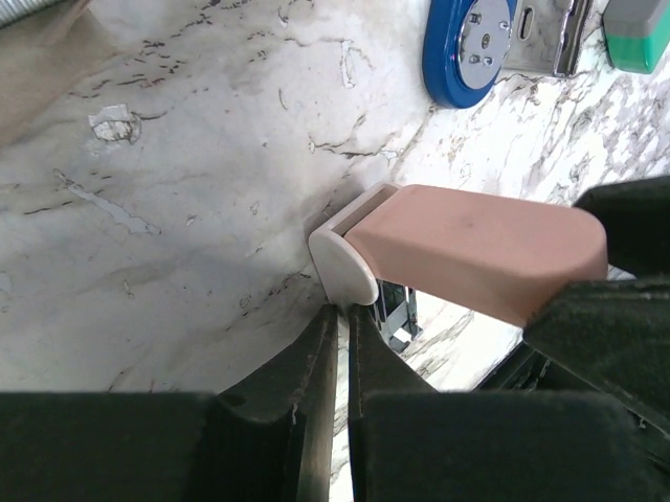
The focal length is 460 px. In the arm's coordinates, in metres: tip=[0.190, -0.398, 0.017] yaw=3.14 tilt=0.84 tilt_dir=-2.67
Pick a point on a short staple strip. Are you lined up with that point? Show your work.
Short staple strip: at (397, 314)
Spot straight below the gripper: (331, 305)
Gap right in the image ≈ 0.013 m
Gap up in the image ≈ -0.001 m
Image right, in the arm's axes = (cos(yaw), sin(yaw)) = (cos(3.14), sin(3.14)) = (-1.000, 0.002)
Image up, in the arm's axes = (-sin(yaw), cos(yaw)) = (-0.002, -1.000)
Move = gap right × image right + gap up × image up = 0.013 × (-1.000, 0.002) + (-0.001) × (-0.002, -1.000) = (-0.013, 0.001) m
Goal = tip + move = (0.190, -0.398) + (-0.013, 0.001) = (0.177, -0.397) m
Distance to move = √((-0.013)² + 0.001²) = 0.013 m
Lined up (within 0.02 m)? 0.013 < 0.02, so yes
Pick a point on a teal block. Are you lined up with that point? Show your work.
Teal block: at (640, 26)
Spot straight below the gripper: (331, 305)
Gap right in the image ≈ 0.173 m
Gap up in the image ≈ 0.079 m
Image right, in the arm's axes = (cos(yaw), sin(yaw)) = (cos(3.14), sin(3.14)) = (-1.000, 0.002)
Image up, in the arm's axes = (-sin(yaw), cos(yaw)) = (-0.002, -1.000)
Move = gap right × image right + gap up × image up = 0.173 × (-1.000, 0.002) + 0.079 × (-0.002, -1.000) = (-0.173, -0.079) m
Goal = tip + move = (0.190, -0.398) + (-0.173, -0.079) = (0.017, -0.477) m
Distance to move = √((-0.173)² + (-0.079)²) = 0.190 m
Lined up (within 0.02 m)? 0.190 ≥ 0.02, so no
